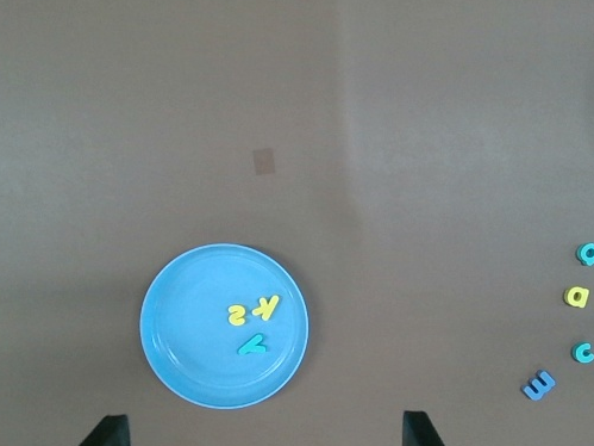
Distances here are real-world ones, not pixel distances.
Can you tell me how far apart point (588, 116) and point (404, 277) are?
0.29m

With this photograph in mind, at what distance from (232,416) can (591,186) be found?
1.720 feet

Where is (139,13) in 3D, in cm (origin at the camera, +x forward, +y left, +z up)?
(54.5, 18.2, 24.2)

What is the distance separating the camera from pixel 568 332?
567 mm

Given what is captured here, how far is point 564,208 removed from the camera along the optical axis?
0.56m

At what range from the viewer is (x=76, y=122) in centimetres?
54.9

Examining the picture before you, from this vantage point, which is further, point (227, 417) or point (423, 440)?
point (227, 417)

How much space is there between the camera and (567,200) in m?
0.56

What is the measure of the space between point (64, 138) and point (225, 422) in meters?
0.40

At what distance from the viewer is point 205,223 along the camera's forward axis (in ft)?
1.82

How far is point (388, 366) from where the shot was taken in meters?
0.56

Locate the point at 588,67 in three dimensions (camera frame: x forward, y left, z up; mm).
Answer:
(556, -348, 185)

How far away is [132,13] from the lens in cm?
54.5

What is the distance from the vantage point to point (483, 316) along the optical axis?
56.5cm

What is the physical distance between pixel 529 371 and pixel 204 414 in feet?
1.35

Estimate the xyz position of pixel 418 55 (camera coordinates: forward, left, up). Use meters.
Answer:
(0.552, -0.143, 0.196)

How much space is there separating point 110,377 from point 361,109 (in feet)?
1.47

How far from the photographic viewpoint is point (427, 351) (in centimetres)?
56.5

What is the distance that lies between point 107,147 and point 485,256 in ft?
1.55

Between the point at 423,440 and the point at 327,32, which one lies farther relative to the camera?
the point at 327,32
